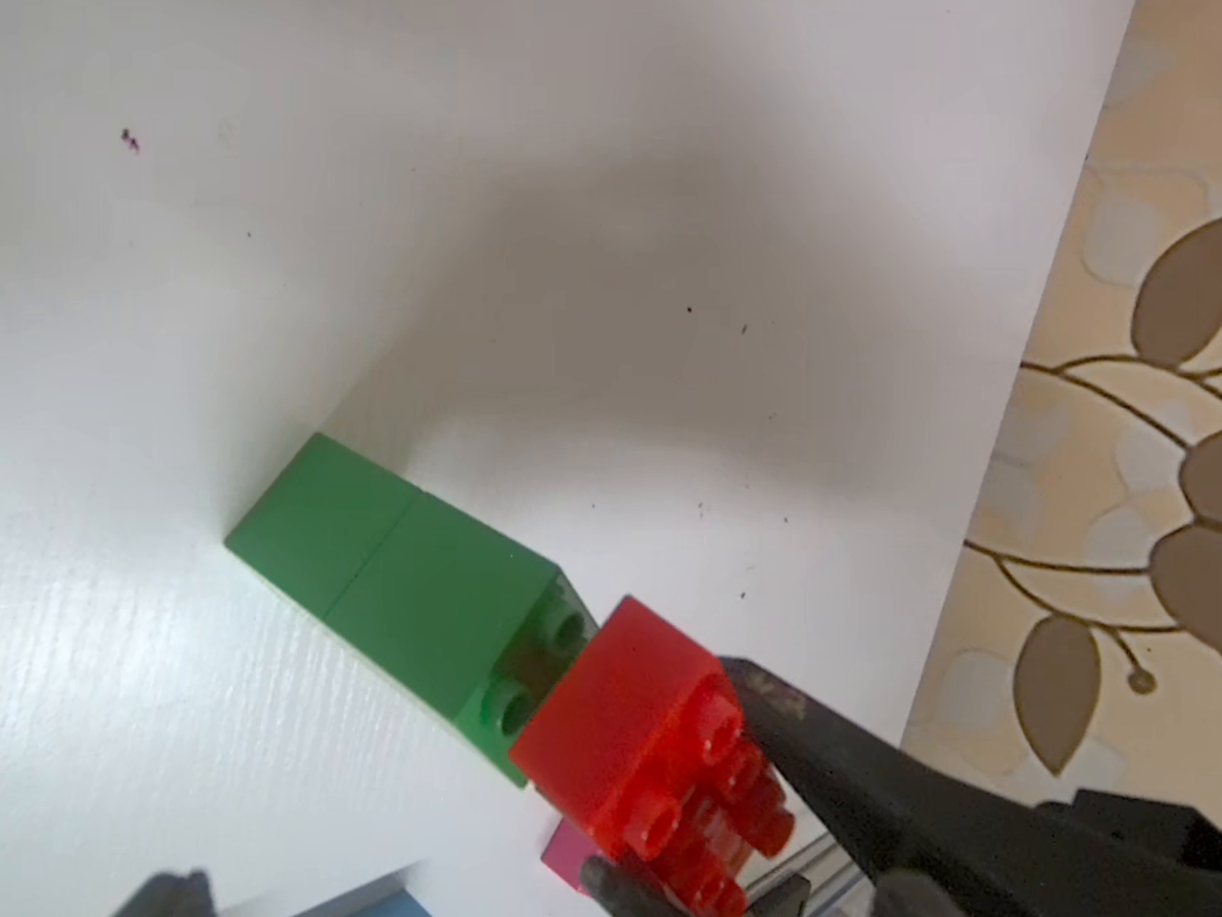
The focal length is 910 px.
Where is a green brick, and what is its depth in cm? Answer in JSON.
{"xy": [450, 604], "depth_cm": 16.7}
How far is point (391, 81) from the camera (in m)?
0.197
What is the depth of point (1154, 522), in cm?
64.8
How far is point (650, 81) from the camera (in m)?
0.260
